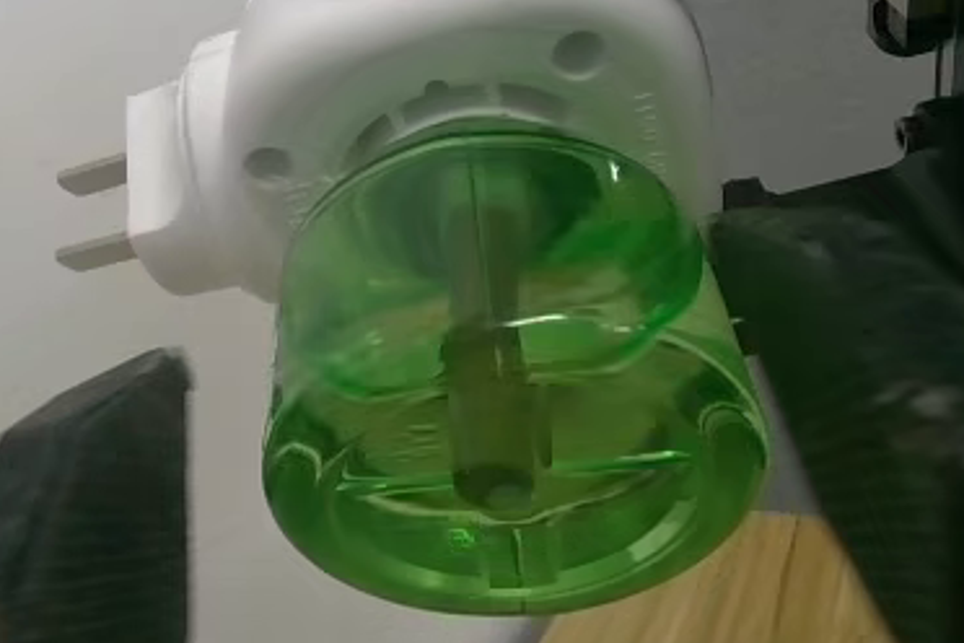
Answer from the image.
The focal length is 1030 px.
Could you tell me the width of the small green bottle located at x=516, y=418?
Approximately 5 centimeters
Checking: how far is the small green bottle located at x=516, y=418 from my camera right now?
Approximately 10 centimeters
